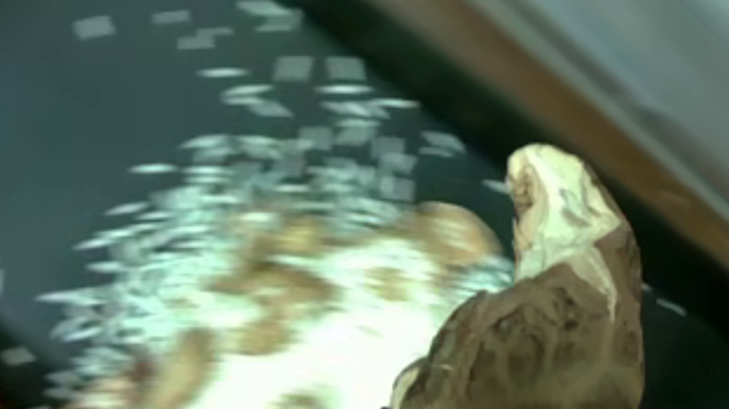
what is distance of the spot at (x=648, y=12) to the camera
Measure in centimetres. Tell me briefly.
The spot at (x=648, y=12) lies at roughly 20.7 cm from the camera.
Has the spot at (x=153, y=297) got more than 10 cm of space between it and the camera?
yes
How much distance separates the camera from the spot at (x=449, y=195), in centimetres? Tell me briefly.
The distance from the camera to the spot at (x=449, y=195) is 21.0 cm.
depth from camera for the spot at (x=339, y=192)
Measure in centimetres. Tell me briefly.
The camera is separated from the spot at (x=339, y=192) by 21.1 cm.
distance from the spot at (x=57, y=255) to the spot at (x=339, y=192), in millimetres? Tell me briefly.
The spot at (x=57, y=255) and the spot at (x=339, y=192) sit about 74 mm from each other.
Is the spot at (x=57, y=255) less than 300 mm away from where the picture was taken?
yes
